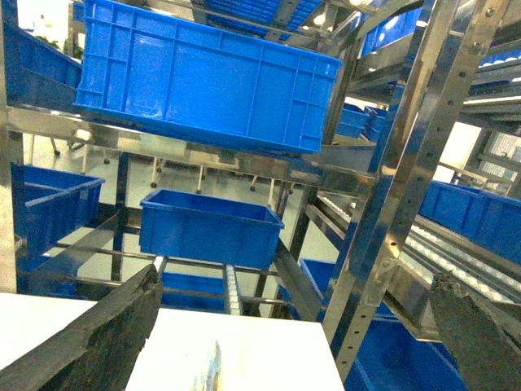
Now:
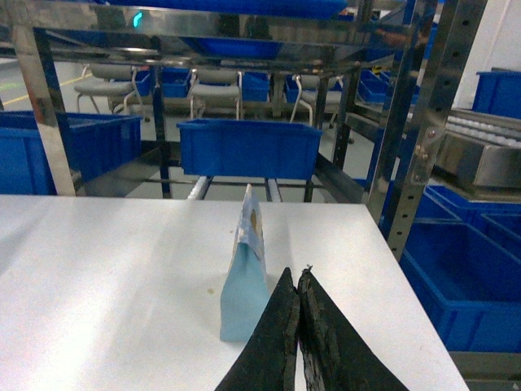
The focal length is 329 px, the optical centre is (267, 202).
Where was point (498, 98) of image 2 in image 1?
[441, 204]
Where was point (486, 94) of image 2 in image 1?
[431, 199]
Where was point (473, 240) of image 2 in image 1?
[415, 341]
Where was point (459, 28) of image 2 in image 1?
[414, 182]
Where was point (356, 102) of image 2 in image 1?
[317, 194]
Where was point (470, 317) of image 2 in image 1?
out of view
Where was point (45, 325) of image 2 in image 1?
out of view
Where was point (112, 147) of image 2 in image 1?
[66, 217]
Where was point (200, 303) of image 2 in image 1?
out of view
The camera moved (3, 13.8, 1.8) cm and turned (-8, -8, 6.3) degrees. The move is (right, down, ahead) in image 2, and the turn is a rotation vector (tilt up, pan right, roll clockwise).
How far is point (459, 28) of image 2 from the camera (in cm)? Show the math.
In image 1: (414, 182)
Lens distortion: small
Without the rotation = (414, 182) rotated by (8, 8, -6.3) degrees = (471, 111)
Parallax in y = 111 − 28 = 83 px
Pixels from centre = 111 − 202 = -91 px
Depth = (focal length × move down − pixels from centre × move ahead) ÷ parallax = (329 × 13.8 − (-91) × 1.8) ÷ 83 = (4540.2 − (-163.8)) ÷ 83 = 4704 ÷ 83 = 56.7 cm
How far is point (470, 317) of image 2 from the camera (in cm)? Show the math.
In image 1: out of view, so can't triangulate
Depth ≈ 77.7 cm
